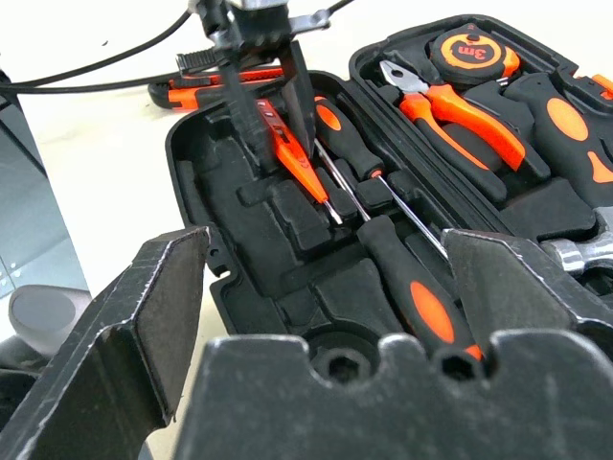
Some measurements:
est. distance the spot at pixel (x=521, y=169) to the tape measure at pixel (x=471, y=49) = 4.4 inches
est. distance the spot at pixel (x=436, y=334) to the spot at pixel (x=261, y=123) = 6.1 inches
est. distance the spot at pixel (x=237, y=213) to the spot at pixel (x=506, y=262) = 7.2 inches
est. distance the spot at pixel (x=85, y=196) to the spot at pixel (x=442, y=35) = 11.6 inches
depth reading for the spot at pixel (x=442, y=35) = 11.6 inches
